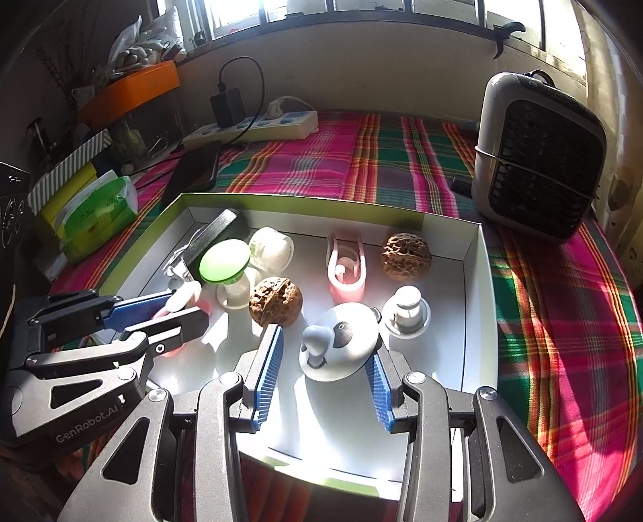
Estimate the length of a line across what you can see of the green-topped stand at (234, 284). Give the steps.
Actual size ≈ 4.4 cm
Endpoints: (217, 243), (244, 307)
Size in pixels = sqrt((244 - 217)^2 + (307 - 243)^2) = 69 px
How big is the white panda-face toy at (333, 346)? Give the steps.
Actual size ≈ 3.8 cm
Endpoints: (303, 371), (375, 315)
Size in pixels = sqrt((375 - 303)^2 + (371 - 315)^2) = 91 px
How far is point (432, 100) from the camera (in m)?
0.346
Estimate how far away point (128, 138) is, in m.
0.349
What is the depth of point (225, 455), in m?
0.046
